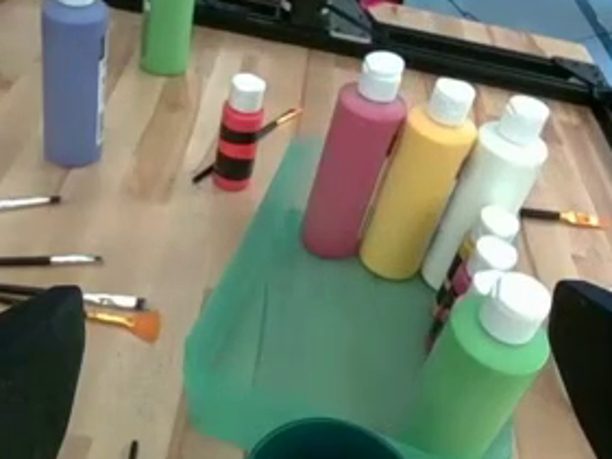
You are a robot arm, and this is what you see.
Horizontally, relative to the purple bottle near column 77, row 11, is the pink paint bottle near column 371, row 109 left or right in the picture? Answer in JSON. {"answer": "right"}
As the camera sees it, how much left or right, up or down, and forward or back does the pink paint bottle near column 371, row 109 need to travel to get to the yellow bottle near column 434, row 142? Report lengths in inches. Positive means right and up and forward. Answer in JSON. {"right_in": 1.6, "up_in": -0.9, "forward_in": -0.2}
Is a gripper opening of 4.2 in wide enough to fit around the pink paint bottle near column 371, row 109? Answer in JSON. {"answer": true}
